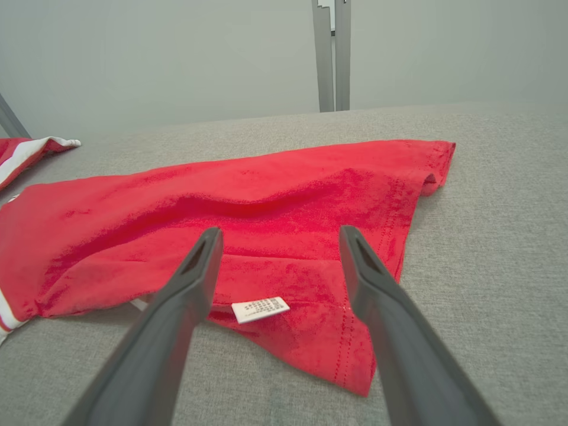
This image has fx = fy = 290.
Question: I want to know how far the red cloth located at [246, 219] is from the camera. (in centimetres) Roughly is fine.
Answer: about 25 cm

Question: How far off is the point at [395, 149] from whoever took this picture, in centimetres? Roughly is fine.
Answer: about 29 cm

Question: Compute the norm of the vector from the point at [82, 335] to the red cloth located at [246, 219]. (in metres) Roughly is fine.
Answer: about 0.15 m

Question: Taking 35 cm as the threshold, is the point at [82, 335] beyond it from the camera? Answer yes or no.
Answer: no

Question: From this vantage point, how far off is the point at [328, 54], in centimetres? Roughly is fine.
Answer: about 66 cm

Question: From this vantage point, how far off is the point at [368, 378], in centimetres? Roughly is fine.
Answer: about 16 cm

